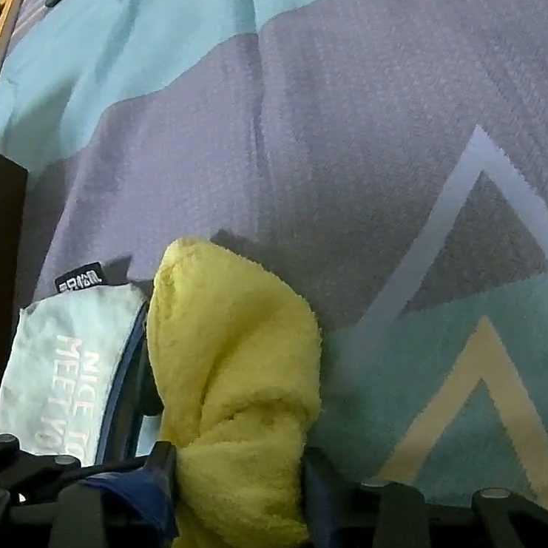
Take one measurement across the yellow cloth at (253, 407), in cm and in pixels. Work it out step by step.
Actual span ~ 4.5 cm
Edges: (162, 414), (321, 403)
Span in the image = sqrt((321 - 162)**2 + (414 - 403)**2) = 159 px
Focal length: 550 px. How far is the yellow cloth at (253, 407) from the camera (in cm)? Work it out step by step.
Distance from the camera = focal length * actual span / span in the image = 550 * 4.5 / 159 = 15.6 cm
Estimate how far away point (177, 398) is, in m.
0.154
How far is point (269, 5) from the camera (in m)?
0.238
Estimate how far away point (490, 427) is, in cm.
13.1
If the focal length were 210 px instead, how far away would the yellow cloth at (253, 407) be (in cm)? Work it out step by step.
Distance from the camera = focal length * actual span / span in the image = 210 * 4.5 / 159 = 5.9 cm
